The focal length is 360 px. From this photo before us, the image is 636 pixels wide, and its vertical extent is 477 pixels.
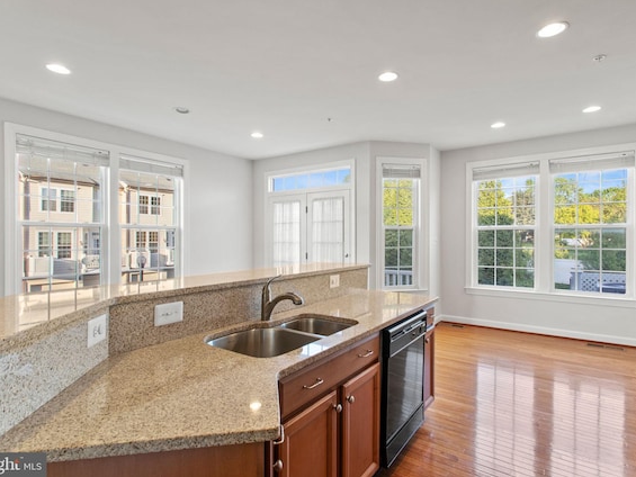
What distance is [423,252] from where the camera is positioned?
5.17 meters

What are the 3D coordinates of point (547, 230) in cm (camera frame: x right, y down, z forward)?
(312, -11, 476)

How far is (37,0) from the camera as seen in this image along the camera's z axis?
2112 millimetres

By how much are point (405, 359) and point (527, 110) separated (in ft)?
10.3

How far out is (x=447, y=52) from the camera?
260cm

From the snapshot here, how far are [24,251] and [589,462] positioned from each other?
509 cm

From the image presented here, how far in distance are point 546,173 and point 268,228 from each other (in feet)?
14.0

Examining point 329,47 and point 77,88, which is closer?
point 329,47

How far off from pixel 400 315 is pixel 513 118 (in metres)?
3.15

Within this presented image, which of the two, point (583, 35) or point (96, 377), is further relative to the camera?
point (583, 35)

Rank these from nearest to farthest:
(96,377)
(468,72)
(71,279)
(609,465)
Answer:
(96,377) < (609,465) < (468,72) < (71,279)

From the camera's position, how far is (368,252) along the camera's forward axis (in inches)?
197

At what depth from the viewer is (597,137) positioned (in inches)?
173

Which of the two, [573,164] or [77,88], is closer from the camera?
[77,88]

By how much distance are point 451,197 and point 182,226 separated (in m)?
4.09

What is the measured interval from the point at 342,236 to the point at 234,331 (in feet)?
12.0

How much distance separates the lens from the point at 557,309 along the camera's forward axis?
4682mm

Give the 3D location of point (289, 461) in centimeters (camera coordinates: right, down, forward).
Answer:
(-10, 81, 129)

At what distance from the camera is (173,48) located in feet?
8.58

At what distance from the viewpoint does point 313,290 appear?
2.53 meters

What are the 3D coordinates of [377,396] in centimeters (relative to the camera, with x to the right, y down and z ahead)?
(32, 85, 192)

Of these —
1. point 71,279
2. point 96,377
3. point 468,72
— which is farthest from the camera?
point 71,279

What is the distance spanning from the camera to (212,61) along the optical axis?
9.18ft
